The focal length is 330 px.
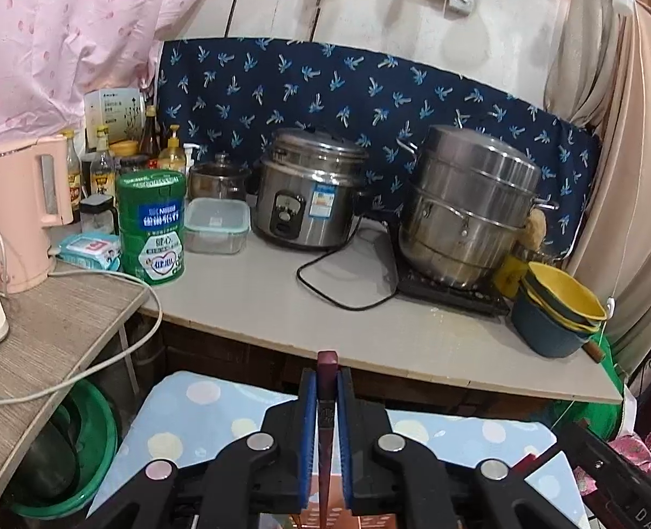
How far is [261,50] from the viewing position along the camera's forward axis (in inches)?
31.81

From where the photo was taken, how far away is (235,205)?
0.773 meters

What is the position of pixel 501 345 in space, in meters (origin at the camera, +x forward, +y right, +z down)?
(0.612, 0.371, 0.165)

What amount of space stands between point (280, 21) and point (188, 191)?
62.1cm

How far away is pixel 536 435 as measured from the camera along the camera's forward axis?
43.3 centimetres

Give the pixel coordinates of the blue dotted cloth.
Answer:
[197,421]

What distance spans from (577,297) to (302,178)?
723 mm

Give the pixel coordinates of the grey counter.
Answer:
[272, 297]

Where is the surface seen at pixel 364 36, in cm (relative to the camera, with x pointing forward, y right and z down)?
(85.8, 12.1, -71.9)

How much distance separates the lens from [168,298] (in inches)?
20.61

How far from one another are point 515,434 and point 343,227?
0.579 meters

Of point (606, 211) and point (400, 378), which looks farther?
point (606, 211)

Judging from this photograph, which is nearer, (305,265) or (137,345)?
(137,345)

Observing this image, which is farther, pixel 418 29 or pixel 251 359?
pixel 418 29

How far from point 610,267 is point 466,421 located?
812 millimetres

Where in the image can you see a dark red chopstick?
(324, 459)

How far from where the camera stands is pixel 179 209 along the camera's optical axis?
52.2 cm

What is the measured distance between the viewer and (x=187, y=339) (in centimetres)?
67.0

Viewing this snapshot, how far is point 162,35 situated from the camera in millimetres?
761

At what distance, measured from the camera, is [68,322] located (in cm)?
36.9
